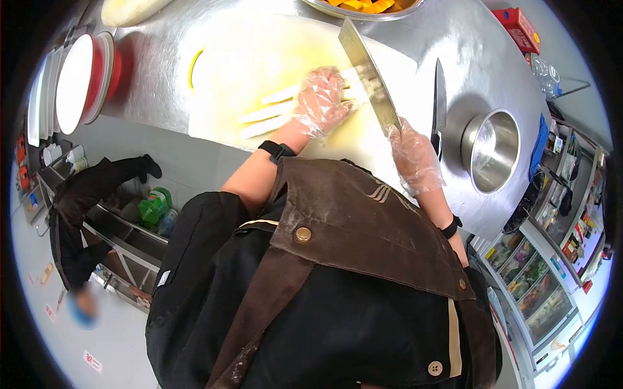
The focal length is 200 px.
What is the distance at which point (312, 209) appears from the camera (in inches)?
7.20

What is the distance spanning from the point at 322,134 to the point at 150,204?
1.54 metres

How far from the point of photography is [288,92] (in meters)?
0.35

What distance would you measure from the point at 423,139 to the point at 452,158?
1.103 ft

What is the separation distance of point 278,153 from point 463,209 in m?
0.68

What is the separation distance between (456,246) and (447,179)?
0.34 metres

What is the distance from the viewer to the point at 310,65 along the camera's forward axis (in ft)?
1.12

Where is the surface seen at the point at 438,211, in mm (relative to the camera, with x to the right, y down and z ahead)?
(191, 17, 265)

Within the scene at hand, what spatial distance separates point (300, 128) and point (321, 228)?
0.732 ft

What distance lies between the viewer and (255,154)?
0.31m

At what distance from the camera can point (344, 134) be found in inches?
16.91

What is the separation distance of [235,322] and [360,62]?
44.3 cm

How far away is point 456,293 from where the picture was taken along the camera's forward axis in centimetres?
14.6

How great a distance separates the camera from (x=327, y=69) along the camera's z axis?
0.30 meters

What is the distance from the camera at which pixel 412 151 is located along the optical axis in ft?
0.85

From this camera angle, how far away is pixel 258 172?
11.23 inches

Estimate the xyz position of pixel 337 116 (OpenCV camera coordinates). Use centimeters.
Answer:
(4.2, -15.4, 34.2)

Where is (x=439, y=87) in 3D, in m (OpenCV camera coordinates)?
(0.315, -0.287, 0.367)
